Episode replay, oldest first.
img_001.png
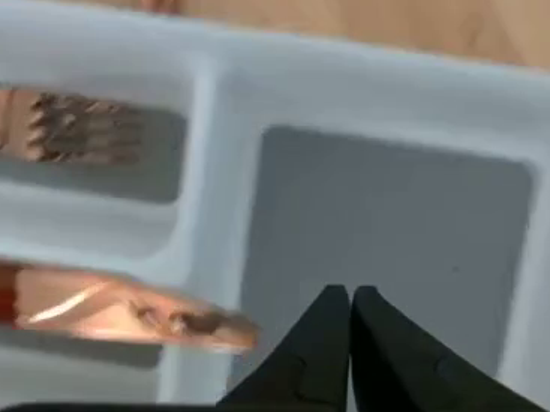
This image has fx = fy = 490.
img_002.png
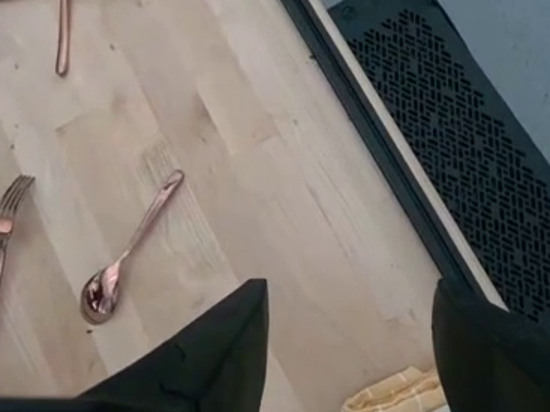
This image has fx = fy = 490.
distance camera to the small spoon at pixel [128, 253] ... 454 millimeters
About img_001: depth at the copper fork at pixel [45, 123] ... 162 millimeters
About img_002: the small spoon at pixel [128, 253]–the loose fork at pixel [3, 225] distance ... 124 millimeters
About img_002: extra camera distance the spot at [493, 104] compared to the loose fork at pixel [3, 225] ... 244 millimeters
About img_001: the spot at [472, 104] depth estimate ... 135 millimeters
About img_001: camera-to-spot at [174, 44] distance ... 122 millimeters
